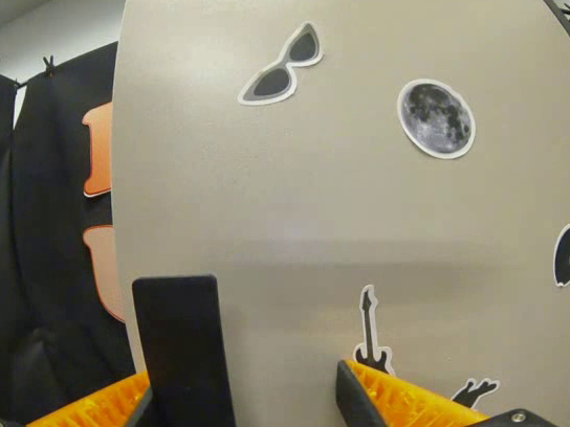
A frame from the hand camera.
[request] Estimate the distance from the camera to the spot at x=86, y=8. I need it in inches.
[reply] 47.0 inches
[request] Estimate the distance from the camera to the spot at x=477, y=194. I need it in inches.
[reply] 5.7 inches
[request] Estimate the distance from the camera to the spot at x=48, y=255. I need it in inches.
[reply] 25.5 inches
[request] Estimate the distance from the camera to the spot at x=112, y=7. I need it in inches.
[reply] 46.9 inches
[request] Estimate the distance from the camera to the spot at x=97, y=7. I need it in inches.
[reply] 47.0 inches
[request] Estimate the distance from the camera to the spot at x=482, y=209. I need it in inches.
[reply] 5.6 inches
